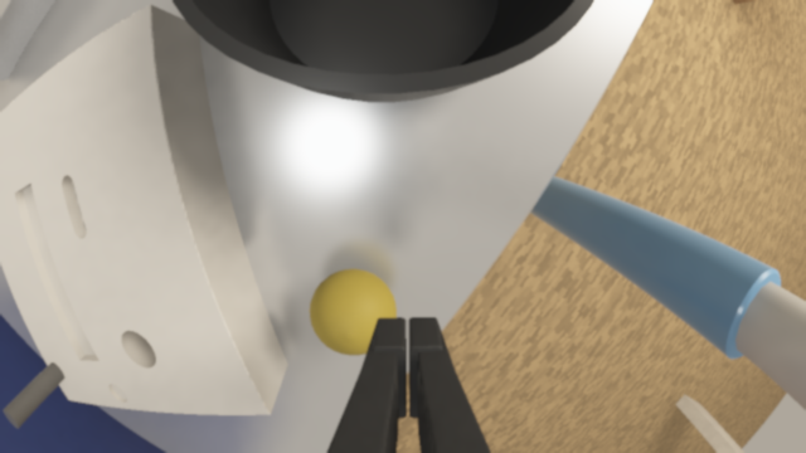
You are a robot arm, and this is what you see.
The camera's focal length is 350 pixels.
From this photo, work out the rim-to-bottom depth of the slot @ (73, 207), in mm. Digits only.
8
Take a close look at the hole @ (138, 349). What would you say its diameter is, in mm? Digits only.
23
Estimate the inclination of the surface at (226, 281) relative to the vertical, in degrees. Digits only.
0
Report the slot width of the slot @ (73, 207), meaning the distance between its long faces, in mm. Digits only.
11
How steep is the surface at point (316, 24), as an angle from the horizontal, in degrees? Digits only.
0
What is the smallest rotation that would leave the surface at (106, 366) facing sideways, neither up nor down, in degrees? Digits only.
90
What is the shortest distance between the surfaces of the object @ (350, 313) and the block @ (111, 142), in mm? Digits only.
31
